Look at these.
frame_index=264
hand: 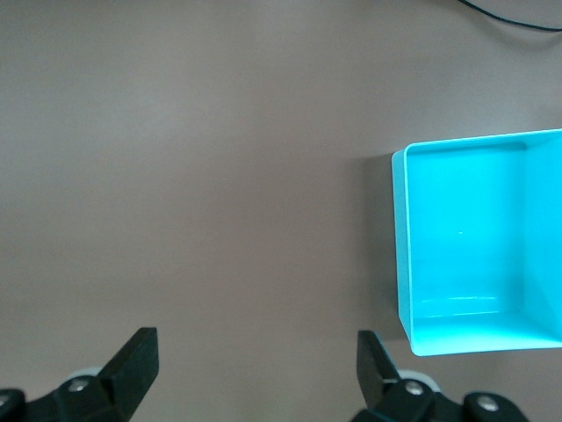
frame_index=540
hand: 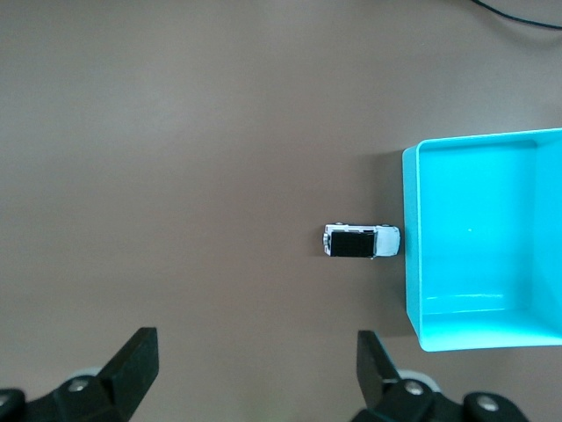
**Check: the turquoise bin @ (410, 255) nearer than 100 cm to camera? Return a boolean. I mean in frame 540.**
true

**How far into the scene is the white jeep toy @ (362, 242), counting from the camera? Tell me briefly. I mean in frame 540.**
Around 55.2 cm.

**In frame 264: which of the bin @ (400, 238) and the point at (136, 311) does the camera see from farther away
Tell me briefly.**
The point at (136, 311) is farther.

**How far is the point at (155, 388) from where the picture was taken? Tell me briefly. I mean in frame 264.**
Close to 64.6 cm.

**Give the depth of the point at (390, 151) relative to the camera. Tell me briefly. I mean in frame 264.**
It's roughly 56.6 cm from the lens.

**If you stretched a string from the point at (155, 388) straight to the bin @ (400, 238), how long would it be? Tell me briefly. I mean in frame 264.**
Straight line: 53.3 cm.

